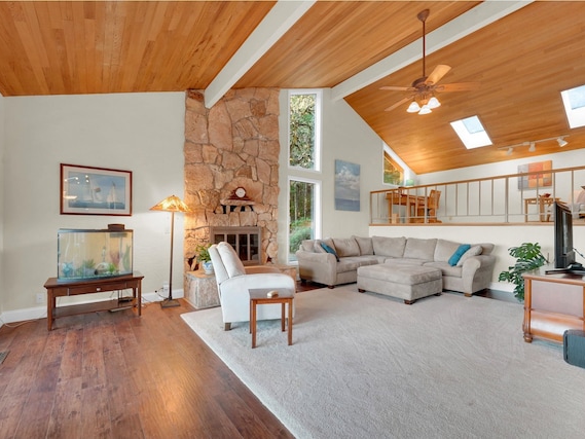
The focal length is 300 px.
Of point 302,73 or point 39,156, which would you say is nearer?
point 39,156

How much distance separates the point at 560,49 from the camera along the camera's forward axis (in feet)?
15.8

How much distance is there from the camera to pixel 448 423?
1732mm

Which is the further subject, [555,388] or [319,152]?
[319,152]

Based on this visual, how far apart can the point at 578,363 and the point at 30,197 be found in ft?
18.2

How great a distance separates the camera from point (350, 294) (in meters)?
4.71

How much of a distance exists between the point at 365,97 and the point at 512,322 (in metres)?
5.24

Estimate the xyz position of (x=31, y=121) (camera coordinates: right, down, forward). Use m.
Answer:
(-3.07, -1.15, 3.34)

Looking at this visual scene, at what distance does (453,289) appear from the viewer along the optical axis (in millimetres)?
4895

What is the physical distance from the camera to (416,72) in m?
5.83

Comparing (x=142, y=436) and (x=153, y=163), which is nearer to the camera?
(x=142, y=436)

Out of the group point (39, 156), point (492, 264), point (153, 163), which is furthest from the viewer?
point (492, 264)

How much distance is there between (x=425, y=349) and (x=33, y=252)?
171 inches

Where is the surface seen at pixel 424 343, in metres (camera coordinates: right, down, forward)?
(1.22, 1.16, 2.84)

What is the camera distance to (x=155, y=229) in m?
4.29

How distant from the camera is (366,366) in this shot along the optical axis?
2370 mm

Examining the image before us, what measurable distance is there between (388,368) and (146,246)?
3.49 metres

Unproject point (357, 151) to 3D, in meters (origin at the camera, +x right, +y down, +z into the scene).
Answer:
(1.58, -1.68, 7.43)

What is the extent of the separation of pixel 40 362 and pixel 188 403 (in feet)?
4.81

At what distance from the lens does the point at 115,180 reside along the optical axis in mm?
3907

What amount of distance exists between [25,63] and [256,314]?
3.24 metres

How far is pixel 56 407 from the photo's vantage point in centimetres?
176

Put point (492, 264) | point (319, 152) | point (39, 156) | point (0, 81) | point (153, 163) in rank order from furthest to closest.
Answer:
point (319, 152), point (492, 264), point (153, 163), point (39, 156), point (0, 81)
